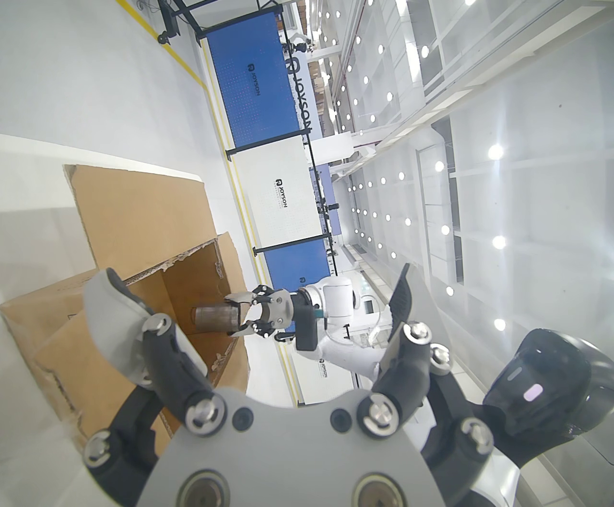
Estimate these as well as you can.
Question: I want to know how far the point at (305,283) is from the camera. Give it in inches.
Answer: Approx. 137.3 in

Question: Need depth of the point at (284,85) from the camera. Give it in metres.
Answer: Approx. 2.798 m

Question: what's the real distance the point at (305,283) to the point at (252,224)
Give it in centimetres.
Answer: Approx. 117.2 cm

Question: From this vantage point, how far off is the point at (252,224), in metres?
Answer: Approx. 3.264 m

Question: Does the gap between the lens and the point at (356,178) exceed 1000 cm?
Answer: No

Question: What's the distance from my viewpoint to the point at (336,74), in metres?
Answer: Approx. 6.586 m

